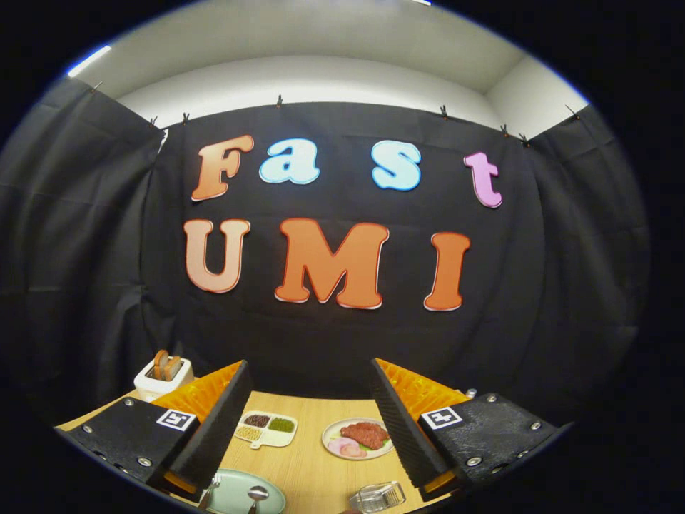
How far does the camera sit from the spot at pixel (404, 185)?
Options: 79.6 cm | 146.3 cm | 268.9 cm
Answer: 79.6 cm
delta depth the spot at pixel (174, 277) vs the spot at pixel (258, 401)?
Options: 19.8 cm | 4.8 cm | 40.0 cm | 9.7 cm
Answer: 19.8 cm
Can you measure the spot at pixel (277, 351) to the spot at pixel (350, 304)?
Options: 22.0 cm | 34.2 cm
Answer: 34.2 cm
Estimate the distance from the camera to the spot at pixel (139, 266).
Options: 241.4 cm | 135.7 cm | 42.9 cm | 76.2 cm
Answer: 76.2 cm
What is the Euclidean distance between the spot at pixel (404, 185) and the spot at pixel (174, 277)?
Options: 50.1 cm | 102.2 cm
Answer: 102.2 cm
